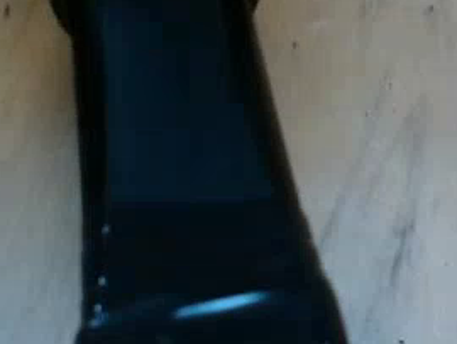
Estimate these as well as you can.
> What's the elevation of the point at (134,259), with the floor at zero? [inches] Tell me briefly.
Its height is 4.3 inches.
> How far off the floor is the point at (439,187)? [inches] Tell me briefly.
It's 0.0 inches up.
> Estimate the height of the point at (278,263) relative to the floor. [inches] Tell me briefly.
It's 4.4 inches up.
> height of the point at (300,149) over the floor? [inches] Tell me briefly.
Its height is 0.0 inches.
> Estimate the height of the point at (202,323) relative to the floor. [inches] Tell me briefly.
It's 4.5 inches up.
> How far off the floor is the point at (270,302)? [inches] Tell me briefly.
Its height is 4.5 inches.
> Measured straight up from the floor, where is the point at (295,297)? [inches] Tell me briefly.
It's 4.5 inches up.
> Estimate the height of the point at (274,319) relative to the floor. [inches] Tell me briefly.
It's 4.5 inches up.
